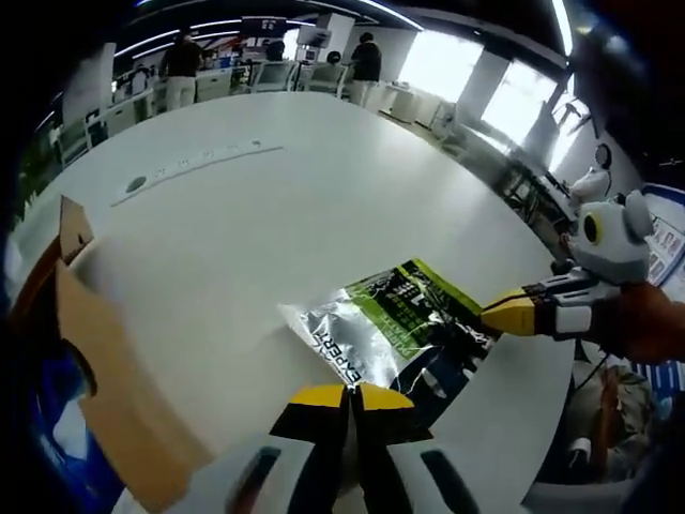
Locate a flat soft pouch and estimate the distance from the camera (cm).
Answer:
(391, 328), 16.1 cm

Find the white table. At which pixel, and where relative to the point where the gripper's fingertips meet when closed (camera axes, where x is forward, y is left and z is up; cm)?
[246, 225], offset (7.5, 10.1, 10.2)

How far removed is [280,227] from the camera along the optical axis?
0.207 metres

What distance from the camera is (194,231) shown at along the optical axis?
0.178 m

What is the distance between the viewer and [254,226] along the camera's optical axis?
200mm

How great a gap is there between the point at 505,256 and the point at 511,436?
0.858 feet

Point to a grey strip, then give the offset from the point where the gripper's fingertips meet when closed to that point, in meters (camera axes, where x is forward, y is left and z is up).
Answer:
(198, 169), offset (0.110, 0.214, 0.203)

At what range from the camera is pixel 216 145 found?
28.2 cm

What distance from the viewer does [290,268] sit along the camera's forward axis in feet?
0.604

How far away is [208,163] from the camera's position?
0.810 ft

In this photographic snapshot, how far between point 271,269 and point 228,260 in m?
0.040

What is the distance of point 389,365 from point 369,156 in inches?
13.86

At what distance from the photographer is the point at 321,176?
0.915ft

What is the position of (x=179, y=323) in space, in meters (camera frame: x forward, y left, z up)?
(0.130, 0.130, -0.034)

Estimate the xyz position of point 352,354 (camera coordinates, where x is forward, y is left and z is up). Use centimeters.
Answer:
(12.6, 0.0, -4.5)

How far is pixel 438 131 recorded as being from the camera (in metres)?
3.252

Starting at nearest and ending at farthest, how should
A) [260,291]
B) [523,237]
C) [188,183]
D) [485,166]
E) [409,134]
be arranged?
[260,291], [188,183], [523,237], [409,134], [485,166]

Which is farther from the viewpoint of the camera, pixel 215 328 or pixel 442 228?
pixel 442 228

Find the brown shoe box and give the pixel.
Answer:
(91, 364)

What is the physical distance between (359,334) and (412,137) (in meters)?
0.606
